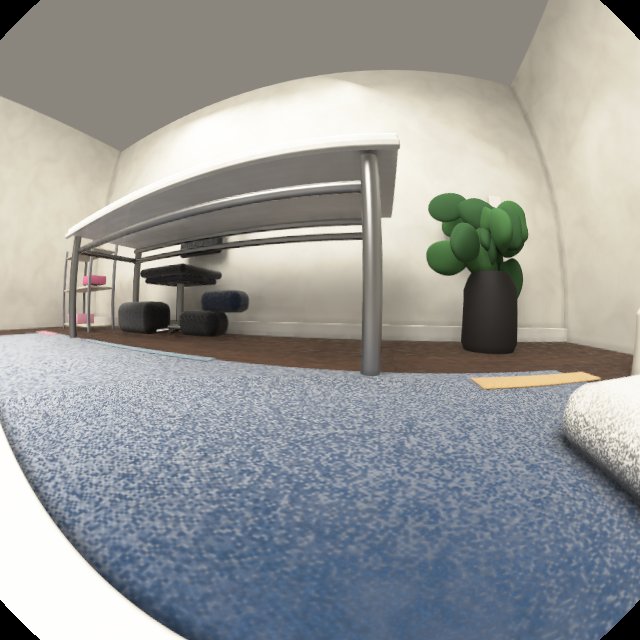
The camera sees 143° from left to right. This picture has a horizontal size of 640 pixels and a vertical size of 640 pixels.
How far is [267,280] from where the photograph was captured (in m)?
2.212

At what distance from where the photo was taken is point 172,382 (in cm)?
66.4

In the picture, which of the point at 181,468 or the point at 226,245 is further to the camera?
the point at 226,245

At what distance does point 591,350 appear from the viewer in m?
1.050

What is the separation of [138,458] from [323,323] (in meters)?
1.834

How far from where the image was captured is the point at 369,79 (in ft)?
6.232

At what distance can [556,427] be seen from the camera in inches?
12.58

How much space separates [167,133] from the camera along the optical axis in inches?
99.68

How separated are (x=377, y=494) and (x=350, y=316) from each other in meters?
1.830

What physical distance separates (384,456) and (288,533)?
0.199m

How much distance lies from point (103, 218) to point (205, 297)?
1.024 meters

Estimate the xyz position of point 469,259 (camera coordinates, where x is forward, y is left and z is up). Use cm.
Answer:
(117.9, -79.6, 32.2)

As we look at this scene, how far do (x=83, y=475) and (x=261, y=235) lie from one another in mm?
2259

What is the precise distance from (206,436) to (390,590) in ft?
1.202

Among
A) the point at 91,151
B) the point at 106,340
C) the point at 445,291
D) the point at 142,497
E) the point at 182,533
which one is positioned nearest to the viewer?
the point at 182,533

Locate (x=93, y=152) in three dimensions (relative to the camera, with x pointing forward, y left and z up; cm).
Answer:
(227.7, 359.4, 265.8)

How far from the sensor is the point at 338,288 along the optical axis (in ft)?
6.801

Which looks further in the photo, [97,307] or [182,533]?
[97,307]

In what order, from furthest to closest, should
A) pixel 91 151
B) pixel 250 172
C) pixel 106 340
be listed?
pixel 91 151 → pixel 106 340 → pixel 250 172

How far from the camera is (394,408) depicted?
53.9cm

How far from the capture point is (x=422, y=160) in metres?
1.856

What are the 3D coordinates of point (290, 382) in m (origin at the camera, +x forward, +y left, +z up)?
(0.754, 0.089, -0.188)
